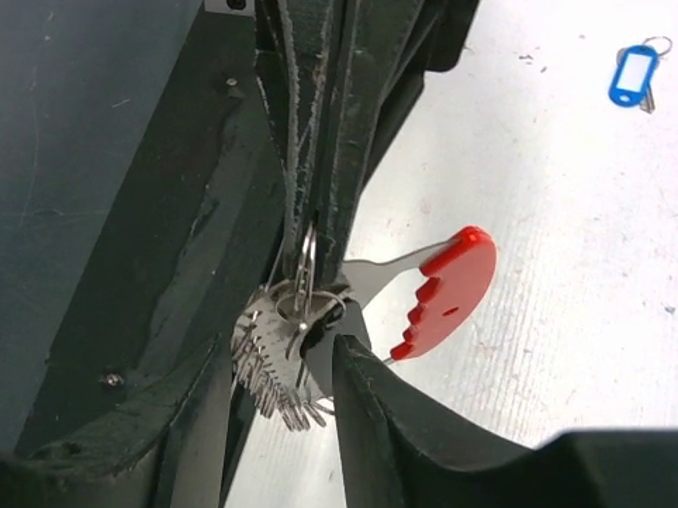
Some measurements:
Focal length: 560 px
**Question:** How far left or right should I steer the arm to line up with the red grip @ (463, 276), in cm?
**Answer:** Right by 6 cm

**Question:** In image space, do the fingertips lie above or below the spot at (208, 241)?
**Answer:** Below

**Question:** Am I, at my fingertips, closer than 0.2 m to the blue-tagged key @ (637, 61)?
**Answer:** No

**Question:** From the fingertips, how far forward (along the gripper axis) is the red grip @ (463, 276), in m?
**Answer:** 0.03 m

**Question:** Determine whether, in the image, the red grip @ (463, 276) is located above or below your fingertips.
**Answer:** Above

